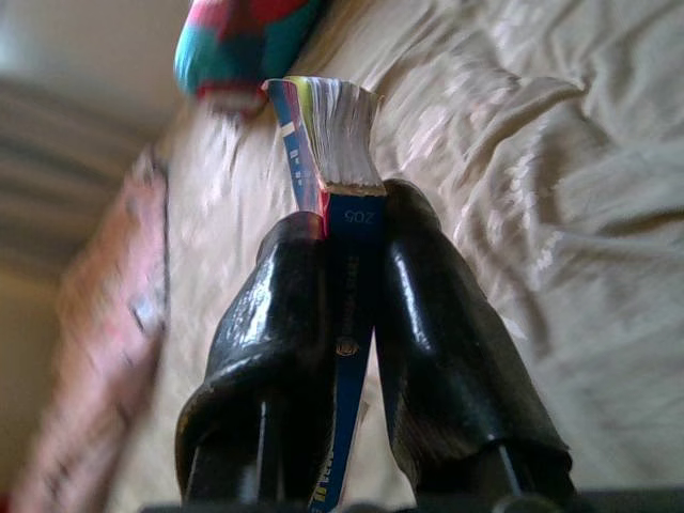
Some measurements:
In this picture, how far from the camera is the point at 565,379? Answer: 0.249 m.
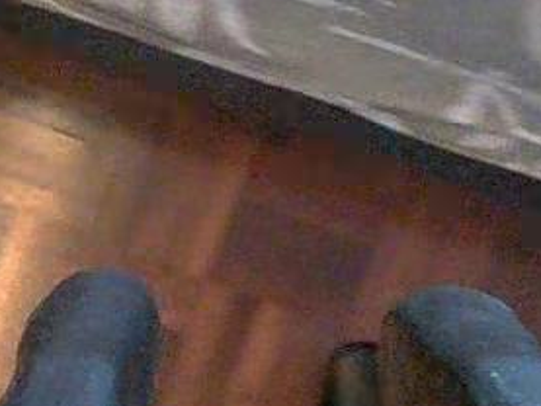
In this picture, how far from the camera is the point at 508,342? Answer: 0.081 m.
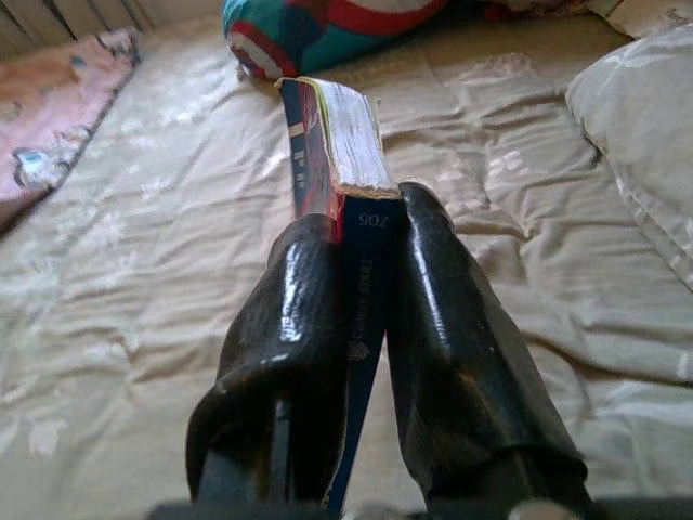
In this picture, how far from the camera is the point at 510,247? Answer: 0.435 m.
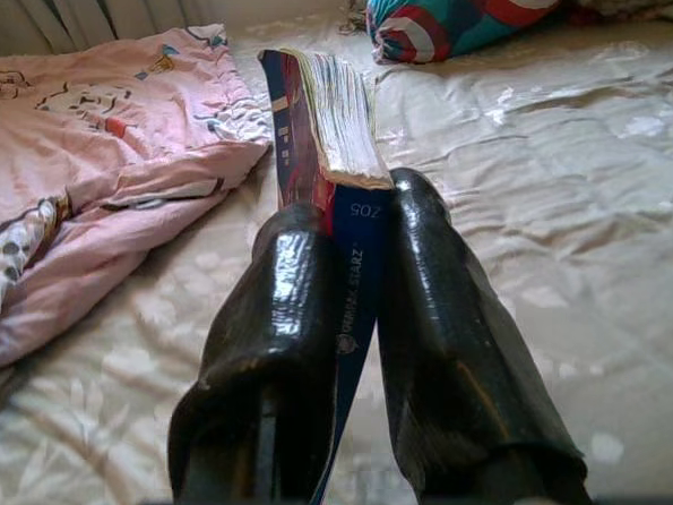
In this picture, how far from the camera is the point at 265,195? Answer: 0.625 m.
